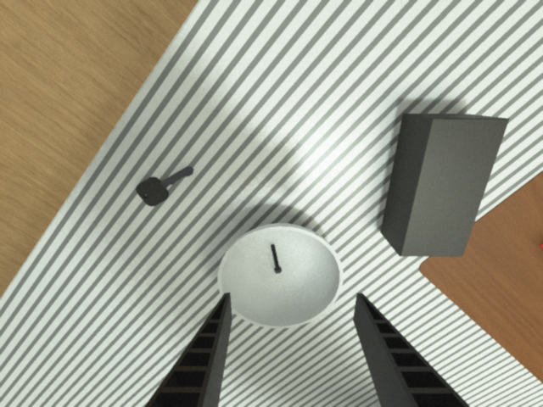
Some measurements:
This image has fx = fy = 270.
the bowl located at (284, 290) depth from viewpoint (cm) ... 26.6
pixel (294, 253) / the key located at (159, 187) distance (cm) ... 13.5
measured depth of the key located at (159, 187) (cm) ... 22.5
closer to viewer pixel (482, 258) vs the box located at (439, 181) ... box located at (439, 181)
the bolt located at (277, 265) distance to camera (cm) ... 25.1
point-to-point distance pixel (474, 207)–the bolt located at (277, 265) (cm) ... 16.4
